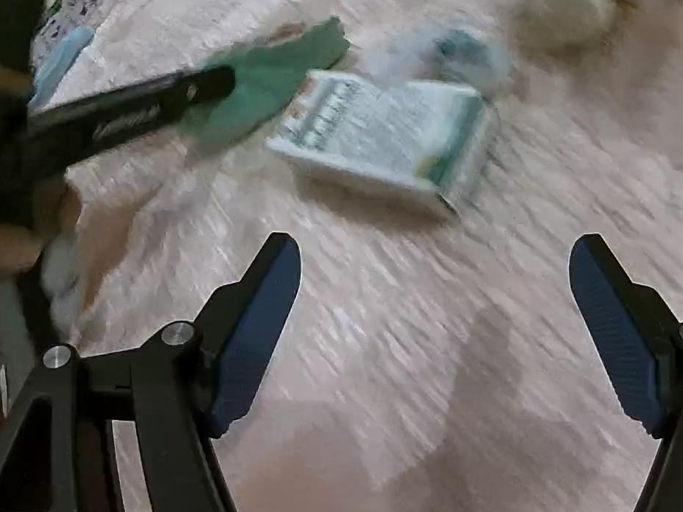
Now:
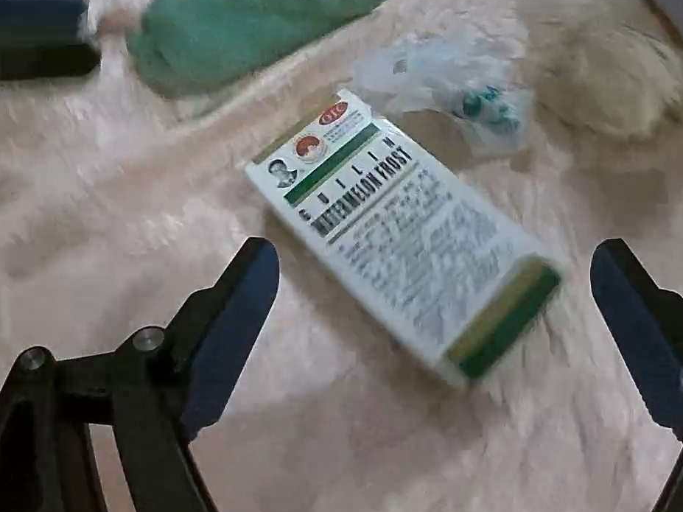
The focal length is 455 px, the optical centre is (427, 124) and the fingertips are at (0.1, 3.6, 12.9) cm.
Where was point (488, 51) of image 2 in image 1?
[461, 25]
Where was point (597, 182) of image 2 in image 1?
[602, 86]
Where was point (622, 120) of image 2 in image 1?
[585, 23]
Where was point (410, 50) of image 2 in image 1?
[396, 41]
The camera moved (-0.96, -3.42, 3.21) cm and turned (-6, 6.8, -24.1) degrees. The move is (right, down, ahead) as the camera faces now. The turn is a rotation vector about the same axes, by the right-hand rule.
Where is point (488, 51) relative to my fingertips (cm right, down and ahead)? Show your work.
Match in image 1: (461, 25)
Lens distortion: small
Without the rotation = (461, 25) rotated by (6, -6.8, 24.1) degrees = (457, -12)
Parallax in y = -12 − 51 = -63 px
Pixels from centre = -12 − 124 = -136 px
Depth = (focal length × move down − pixels from centre × move ahead) / parallax = (455 × (-3.42) − (-136) × 3.21) / (-63) = (-1556.1 − (-436.56)) / (-63) = -1119.54 / (-63) = 17.8 cm
Right of the camera = (x − centre x) × depth / focal length = (488 − 427) × 17.8 / 455 = 2.4 cm
Down from the camera = (y − centre y) × depth / focal length = (51 − 124) × 17.8 / 455 = -2.9 cm
From the fingertips = (right, down, depth) − fingertips = (2.4, -2.9, 17.8) − (0.1, 3.6, 12.9) = (2.3, -6.5, 4.9) cm
If I closed now, would that point be between the fingertips? no
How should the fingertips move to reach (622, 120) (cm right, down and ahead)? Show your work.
Match in image 1: (585, 23)
Lens distortion: small
Without the rotation = (585, 23) rotated by (6, -6.8, 24.1) degrees = (567, 40)
Parallax in y = 40 − 120 = -80 px
Pixels from centre = 40 − 124 = -84 px
Depth = (focal length × move down − pixels from centre × move ahead) / parallax = (455 × (-3.42) − (-84) × 3.21) / (-80) = (-1556.1 − (-269.64)) / (-80) = -1286.46 / (-80) = 16.1 cm
Right of the camera ≈ 7.4 cm
Down from the camera ≈ -0.1 cm
From the fingertips = (right, down, depth) − fingertips = (7.4, -0.1, 16.1) − (0.1, 3.6, 12.9) = (7.3, -3.7, 3.2) cm
If I closed now, would that point be between the fingertips? no
